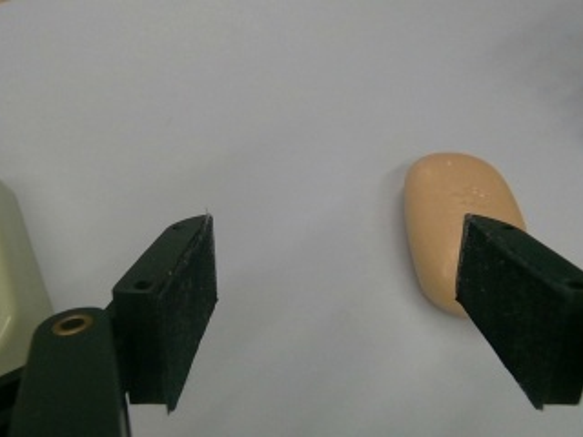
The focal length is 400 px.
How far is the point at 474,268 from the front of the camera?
9.4cm

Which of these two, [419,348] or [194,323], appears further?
[419,348]

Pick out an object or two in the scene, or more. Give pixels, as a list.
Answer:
- soap bar (456, 219)

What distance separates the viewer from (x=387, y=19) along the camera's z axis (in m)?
0.317

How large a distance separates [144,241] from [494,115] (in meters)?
0.231

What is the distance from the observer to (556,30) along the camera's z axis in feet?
1.038

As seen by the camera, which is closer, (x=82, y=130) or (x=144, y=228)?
(x=144, y=228)

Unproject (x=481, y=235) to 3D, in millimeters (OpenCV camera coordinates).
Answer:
(44, 4, 91)

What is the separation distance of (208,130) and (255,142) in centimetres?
3.2

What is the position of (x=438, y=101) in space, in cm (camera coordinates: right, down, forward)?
(9.9, -7.9, 26.5)

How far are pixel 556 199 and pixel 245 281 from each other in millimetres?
182

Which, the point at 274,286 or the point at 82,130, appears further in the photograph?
the point at 82,130

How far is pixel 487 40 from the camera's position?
0.305 m

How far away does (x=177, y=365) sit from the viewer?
2.99 inches

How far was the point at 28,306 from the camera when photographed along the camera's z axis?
15.4 cm

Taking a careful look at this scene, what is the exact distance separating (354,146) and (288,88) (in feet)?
0.216

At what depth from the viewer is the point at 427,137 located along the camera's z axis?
0.246 metres

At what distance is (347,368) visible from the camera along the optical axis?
6.69 inches
